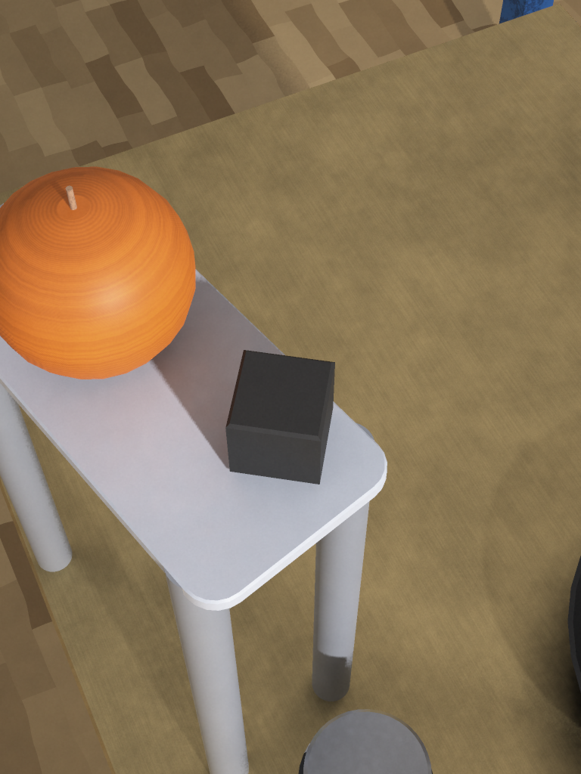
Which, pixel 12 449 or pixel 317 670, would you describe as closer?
pixel 12 449

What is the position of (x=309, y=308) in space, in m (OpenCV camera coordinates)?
(0.014, -0.056, 0.852)

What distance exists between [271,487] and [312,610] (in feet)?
0.935

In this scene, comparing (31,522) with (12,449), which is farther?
(31,522)

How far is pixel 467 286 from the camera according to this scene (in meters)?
0.862

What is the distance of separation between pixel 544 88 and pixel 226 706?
2.034ft

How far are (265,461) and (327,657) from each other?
222 millimetres

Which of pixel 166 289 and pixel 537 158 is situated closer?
pixel 166 289

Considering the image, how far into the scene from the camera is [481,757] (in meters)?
0.677

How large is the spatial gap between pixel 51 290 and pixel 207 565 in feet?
0.379

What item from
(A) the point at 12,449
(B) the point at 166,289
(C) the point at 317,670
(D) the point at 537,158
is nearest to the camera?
(B) the point at 166,289

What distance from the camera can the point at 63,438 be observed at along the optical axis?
18.58 inches

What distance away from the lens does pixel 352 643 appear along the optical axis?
63.5 cm

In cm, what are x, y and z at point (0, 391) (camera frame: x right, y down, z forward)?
(-14.0, 0.2, 57.6)

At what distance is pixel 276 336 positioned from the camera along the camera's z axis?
83.8 centimetres

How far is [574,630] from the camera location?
672 mm

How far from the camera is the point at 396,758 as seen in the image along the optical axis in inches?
22.76

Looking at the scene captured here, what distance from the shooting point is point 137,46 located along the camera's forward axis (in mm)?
2162

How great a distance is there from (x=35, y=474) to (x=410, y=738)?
242 mm

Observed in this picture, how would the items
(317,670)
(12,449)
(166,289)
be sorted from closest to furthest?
(166,289) → (12,449) → (317,670)

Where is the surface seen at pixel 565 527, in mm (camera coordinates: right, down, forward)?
(174, 89, 756)

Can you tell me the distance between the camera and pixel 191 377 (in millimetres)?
487

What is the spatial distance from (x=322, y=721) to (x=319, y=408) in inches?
12.31
